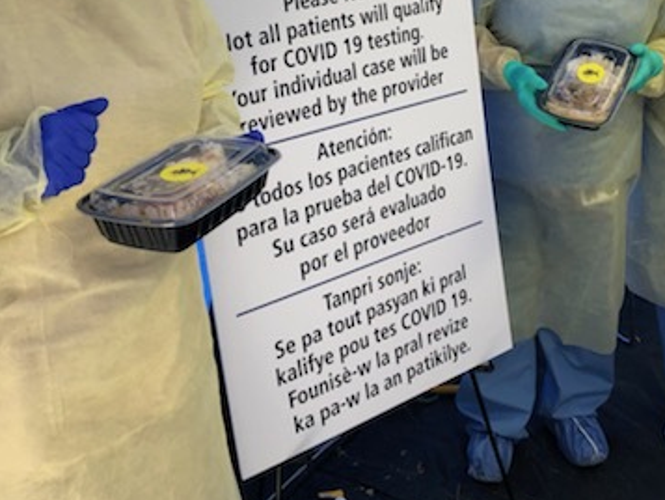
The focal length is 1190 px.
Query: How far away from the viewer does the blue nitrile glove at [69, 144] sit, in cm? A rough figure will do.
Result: It's 139 cm away.
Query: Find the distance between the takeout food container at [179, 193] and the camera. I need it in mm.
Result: The depth is 1476 mm.
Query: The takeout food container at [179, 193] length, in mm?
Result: Approximately 244 mm.
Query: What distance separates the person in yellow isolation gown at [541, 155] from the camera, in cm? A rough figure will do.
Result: Its depth is about 241 cm.
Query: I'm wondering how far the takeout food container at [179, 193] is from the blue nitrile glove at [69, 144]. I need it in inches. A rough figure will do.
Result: That's roughly 6 in.
